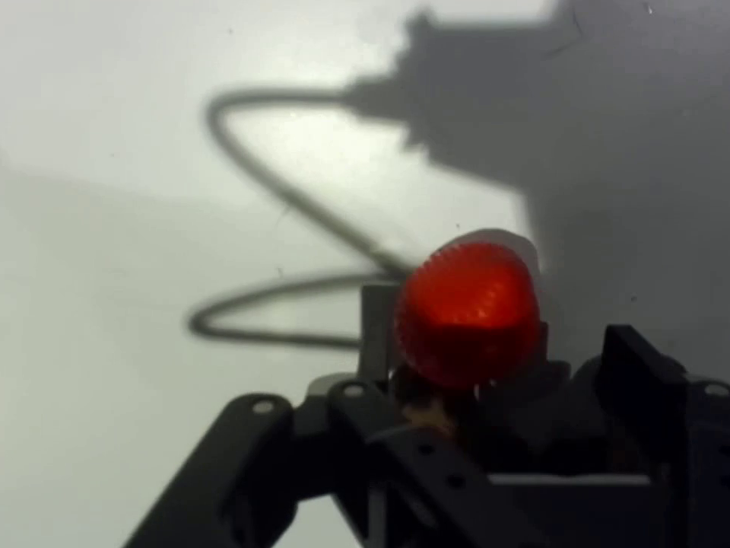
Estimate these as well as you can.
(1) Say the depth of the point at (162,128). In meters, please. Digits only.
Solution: 0.195
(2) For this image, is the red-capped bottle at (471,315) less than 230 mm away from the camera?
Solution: yes
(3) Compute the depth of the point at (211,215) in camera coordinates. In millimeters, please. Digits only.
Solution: 201
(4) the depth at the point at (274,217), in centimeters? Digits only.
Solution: 19.9
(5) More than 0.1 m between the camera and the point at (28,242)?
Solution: yes
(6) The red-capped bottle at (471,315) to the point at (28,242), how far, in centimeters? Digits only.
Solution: 16.5
